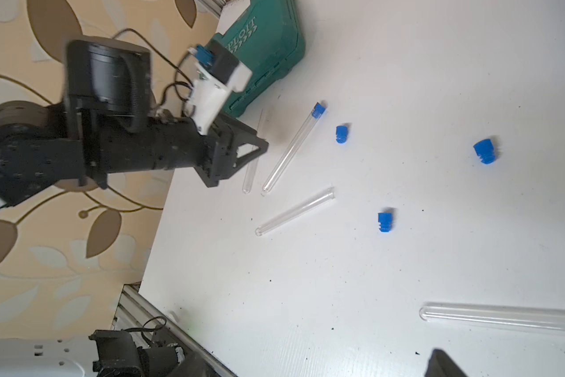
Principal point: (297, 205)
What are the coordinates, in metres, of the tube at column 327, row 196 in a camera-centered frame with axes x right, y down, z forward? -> (0.026, -0.006, 0.416)
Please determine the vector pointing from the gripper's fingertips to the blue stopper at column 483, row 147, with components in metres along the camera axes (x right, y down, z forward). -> (0.175, -0.100, 0.204)
